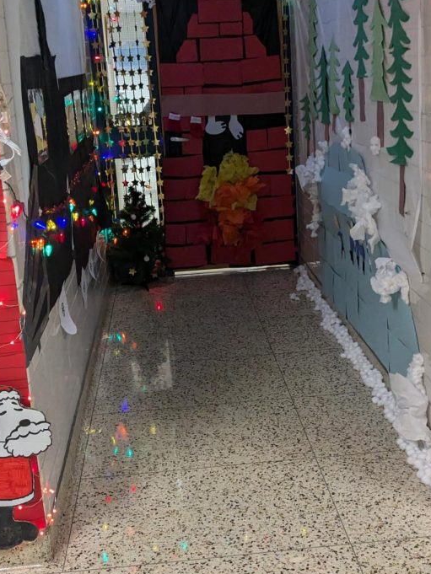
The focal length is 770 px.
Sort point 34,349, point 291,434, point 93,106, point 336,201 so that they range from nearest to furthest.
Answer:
point 34,349
point 291,434
point 336,201
point 93,106

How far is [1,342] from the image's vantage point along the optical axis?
8.52 ft

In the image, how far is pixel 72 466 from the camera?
3.31 metres

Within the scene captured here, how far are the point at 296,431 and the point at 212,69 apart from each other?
3.13 meters

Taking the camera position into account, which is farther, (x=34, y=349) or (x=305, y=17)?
(x=305, y=17)

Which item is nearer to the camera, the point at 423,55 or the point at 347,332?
the point at 423,55

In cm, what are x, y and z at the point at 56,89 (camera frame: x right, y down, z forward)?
(-77, -95, 368)

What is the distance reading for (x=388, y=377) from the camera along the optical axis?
3784 millimetres

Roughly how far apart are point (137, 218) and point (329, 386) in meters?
2.32

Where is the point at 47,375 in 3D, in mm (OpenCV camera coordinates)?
(-651, 340, 3044)

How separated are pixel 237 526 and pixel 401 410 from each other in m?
0.92

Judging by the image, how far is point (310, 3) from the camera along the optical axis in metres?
4.65

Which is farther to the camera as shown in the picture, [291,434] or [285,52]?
[285,52]

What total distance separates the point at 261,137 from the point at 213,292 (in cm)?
124

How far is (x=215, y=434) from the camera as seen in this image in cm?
355

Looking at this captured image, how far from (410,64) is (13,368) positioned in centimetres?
187

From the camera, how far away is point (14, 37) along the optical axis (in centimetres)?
273

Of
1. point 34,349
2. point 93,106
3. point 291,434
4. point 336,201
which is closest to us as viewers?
point 34,349

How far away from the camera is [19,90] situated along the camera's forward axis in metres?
2.77

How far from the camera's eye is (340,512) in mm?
2899

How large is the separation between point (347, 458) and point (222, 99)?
3254 millimetres

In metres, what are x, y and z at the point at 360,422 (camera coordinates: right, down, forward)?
(0.66, 0.61, 3.54)

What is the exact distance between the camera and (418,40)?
2836 mm
